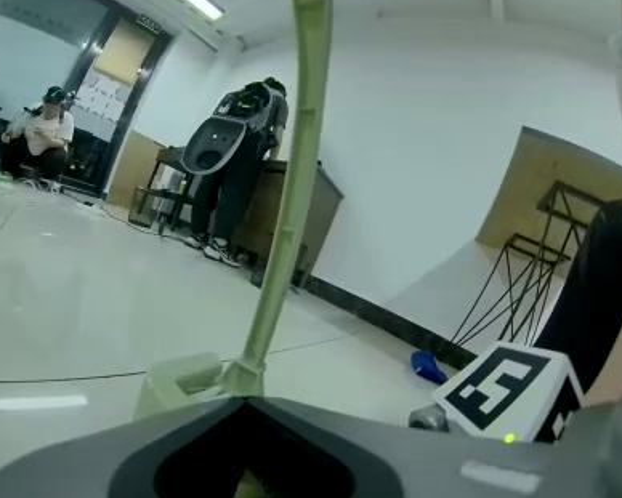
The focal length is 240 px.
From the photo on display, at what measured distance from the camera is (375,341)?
40.09 inches

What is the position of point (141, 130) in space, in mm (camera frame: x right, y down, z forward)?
(-2006, -1601, 2447)

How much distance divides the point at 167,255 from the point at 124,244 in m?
0.20

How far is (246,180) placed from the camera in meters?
1.46

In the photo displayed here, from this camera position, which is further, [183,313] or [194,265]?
[194,265]

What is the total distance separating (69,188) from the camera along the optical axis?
2.03m

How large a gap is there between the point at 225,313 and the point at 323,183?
1.20 m

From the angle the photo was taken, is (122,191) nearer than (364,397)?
No

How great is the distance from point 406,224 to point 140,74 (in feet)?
11.99

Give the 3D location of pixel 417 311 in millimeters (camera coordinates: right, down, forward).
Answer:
(651, 356, 1445)

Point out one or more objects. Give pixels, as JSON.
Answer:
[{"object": "green handle", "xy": [298, 117]}]

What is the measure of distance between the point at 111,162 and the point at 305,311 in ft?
10.31

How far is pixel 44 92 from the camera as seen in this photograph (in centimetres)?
149.3

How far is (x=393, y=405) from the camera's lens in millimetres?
451

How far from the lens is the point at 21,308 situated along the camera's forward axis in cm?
16.5

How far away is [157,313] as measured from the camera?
379mm

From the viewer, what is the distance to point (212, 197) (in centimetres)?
148.2

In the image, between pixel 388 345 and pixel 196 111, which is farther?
pixel 196 111
